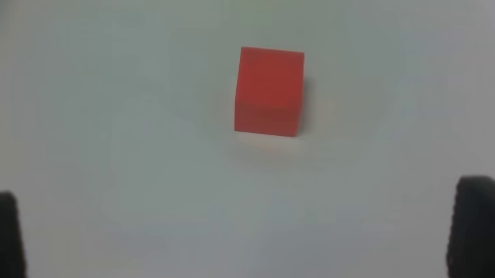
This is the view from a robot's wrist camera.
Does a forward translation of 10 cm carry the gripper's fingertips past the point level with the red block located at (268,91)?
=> No
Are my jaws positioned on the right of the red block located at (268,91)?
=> No
